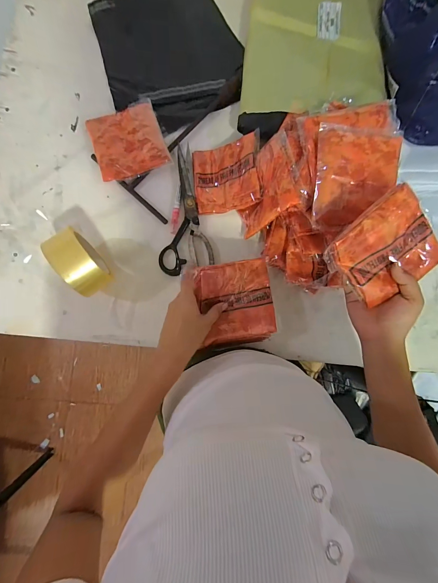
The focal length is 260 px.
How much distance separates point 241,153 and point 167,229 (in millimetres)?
187

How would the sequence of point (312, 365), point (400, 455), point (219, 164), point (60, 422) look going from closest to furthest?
point (400, 455), point (219, 164), point (312, 365), point (60, 422)

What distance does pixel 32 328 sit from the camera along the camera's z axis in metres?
0.44

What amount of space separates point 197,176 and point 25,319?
392mm

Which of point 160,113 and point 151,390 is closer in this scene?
point 151,390

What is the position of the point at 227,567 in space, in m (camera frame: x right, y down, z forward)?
(0.005, 0.148, 0.141)

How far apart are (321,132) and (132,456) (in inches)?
18.93

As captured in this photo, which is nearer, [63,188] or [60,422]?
[63,188]

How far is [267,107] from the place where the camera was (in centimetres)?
45.0

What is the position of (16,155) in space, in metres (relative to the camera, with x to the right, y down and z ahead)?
(-0.361, -0.242, 0.468)

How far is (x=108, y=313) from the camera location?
18.05 inches

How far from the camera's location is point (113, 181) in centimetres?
47.4

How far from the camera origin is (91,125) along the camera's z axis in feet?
1.57

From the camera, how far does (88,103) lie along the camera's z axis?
0.49 m

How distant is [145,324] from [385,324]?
0.37 meters

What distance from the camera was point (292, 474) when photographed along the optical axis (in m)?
0.17

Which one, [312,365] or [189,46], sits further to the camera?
[312,365]

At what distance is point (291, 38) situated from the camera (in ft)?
1.53

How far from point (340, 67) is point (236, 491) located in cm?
64.8

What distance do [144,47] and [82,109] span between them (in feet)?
0.57

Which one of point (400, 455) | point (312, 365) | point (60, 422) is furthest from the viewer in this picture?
point (60, 422)

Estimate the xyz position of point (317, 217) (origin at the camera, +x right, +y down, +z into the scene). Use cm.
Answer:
(14.6, -10.9, 38.9)

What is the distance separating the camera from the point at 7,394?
1.20 m
